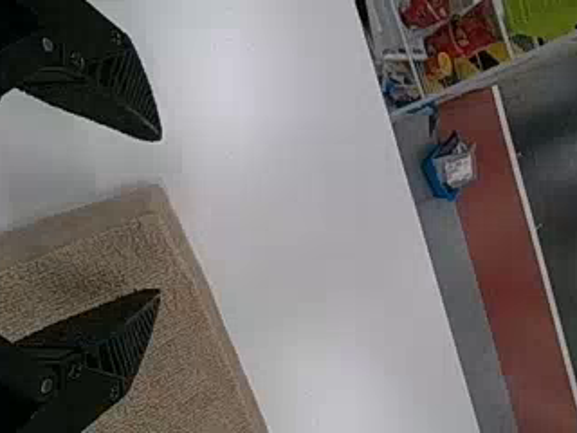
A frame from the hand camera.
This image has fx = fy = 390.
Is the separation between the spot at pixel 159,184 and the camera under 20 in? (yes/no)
yes
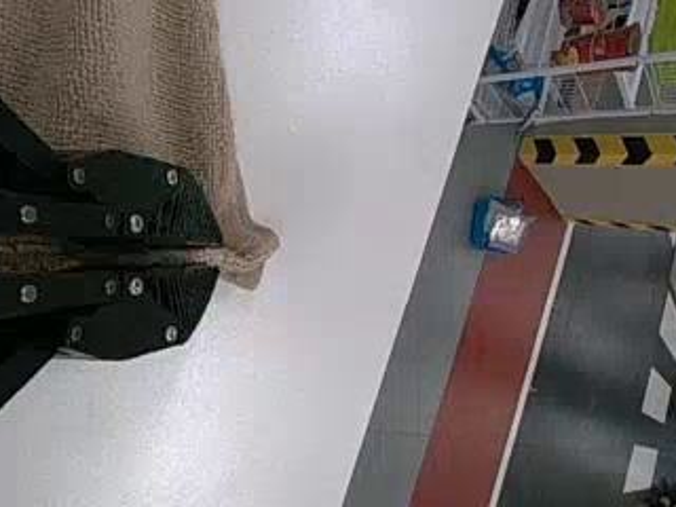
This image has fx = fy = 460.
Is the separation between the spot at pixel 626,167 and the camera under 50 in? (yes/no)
no
